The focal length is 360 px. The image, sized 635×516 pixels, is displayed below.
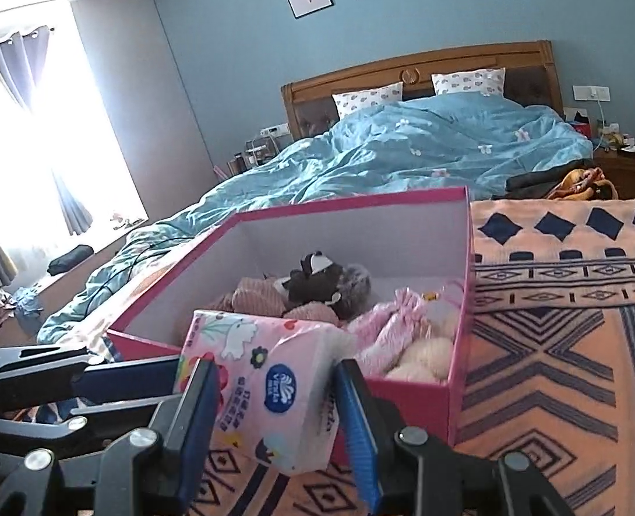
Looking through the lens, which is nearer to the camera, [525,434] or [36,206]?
[525,434]

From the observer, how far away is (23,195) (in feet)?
5.931

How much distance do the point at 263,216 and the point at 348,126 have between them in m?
1.577

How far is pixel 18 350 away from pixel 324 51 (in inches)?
94.67

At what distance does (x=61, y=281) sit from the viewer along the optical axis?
1.824 meters

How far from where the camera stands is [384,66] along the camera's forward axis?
191.2 cm

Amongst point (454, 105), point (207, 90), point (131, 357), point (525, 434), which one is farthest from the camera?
point (207, 90)

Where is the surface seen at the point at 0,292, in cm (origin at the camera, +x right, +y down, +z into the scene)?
(-188.5, 17.7, 151.6)

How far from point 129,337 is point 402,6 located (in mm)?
2240

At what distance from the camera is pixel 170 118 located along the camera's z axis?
101.84 inches

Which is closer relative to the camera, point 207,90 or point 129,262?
point 129,262

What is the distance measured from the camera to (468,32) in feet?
5.338

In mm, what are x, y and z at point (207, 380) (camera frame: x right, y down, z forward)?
(-32, 36, 99)

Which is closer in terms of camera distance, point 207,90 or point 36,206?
point 36,206

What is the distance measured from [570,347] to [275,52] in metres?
2.536

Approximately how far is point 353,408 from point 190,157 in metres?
3.014

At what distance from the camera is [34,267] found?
75.19 inches

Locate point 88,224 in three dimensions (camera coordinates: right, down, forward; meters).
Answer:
(-1.649, -0.271, 2.223)

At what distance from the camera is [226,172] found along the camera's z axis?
2.913 m

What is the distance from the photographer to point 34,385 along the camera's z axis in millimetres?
123

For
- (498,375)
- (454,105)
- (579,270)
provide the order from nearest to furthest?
1. (498,375)
2. (579,270)
3. (454,105)

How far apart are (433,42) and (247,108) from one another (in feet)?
4.796

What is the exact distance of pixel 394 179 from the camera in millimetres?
1026
